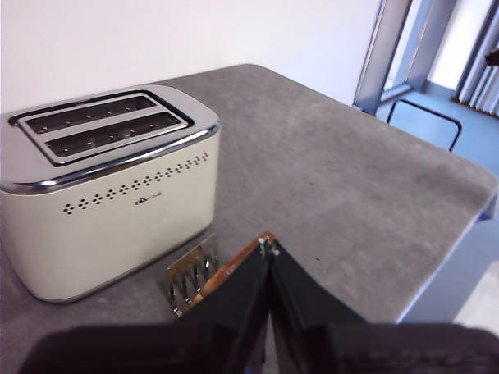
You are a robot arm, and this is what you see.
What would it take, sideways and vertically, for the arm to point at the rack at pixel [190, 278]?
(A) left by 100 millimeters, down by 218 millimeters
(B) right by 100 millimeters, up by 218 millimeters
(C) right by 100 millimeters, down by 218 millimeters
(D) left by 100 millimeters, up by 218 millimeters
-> A
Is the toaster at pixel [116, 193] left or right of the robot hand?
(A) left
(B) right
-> A
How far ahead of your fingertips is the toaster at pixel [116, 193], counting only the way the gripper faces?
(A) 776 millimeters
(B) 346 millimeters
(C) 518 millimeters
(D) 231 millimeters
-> D
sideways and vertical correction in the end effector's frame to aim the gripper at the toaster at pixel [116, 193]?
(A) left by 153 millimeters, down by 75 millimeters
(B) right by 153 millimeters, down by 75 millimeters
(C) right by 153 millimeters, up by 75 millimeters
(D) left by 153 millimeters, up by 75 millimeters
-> A
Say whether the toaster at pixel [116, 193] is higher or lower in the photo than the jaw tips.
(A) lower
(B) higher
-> B
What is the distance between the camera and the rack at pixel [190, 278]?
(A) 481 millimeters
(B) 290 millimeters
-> A
